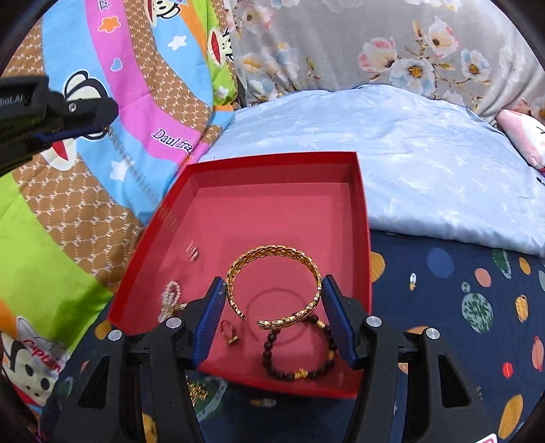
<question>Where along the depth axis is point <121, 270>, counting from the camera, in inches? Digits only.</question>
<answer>10.4</answer>
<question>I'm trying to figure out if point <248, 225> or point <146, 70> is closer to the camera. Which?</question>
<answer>point <248, 225></answer>
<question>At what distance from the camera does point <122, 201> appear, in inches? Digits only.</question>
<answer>12.3</answer>
